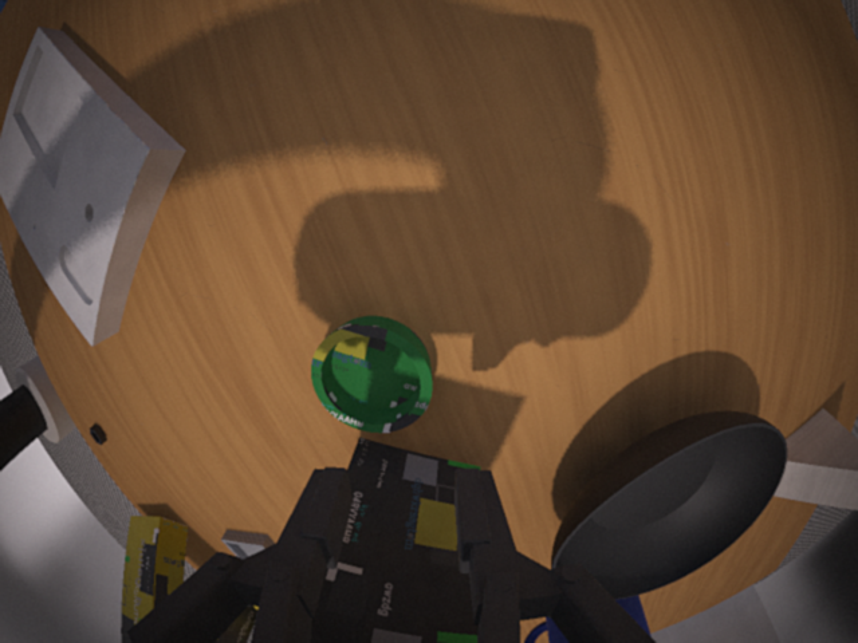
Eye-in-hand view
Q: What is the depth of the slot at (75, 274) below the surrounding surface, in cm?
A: 0.4 centimetres.
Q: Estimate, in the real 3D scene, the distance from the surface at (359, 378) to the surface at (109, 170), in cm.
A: 15.6 centimetres.
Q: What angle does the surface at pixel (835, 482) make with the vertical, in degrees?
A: 40°.
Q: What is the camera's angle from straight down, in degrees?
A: 21°.
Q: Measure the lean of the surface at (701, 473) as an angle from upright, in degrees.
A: 89°.
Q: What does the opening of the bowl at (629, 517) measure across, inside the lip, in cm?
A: 14.1 centimetres.
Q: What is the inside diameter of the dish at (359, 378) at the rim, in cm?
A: 4.1 centimetres.
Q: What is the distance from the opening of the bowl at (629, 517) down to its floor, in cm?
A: 3.9 centimetres.
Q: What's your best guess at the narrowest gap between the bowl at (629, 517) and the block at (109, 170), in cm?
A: 23.2 centimetres.
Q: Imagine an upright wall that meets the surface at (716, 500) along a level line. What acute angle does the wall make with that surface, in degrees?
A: 46°.
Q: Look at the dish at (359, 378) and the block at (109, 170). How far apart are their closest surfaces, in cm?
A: 11.0 centimetres.
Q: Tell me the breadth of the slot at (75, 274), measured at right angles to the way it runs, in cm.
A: 1.8 centimetres.
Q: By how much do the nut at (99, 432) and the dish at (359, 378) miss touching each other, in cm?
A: 24.6 centimetres.
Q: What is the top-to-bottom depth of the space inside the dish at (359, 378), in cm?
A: 1.1 centimetres.
